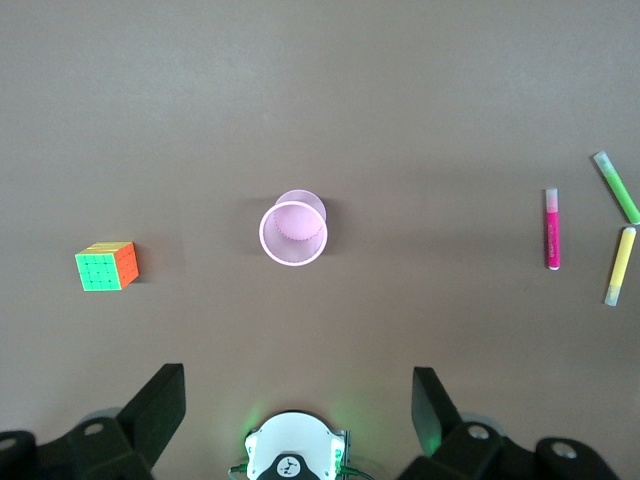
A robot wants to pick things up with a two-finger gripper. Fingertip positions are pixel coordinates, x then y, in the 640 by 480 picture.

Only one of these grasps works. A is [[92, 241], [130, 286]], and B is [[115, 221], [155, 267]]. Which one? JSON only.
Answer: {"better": "A", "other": "misses"}

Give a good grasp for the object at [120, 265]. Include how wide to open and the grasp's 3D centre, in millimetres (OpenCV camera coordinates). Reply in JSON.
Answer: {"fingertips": [[90, 242], [130, 286]], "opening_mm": 90, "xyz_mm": [-336, 32, 609]}

